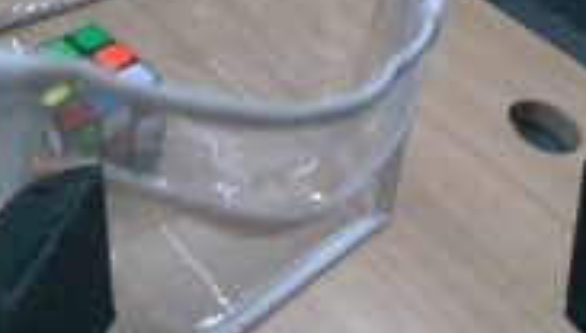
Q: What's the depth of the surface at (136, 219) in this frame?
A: 33.7cm
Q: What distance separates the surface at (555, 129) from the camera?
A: 46.8cm
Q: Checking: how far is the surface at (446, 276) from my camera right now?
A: 36.1cm
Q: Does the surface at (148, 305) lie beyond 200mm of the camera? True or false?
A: true
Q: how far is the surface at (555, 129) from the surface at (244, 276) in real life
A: 25.1cm
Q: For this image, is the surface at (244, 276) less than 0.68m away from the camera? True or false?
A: true
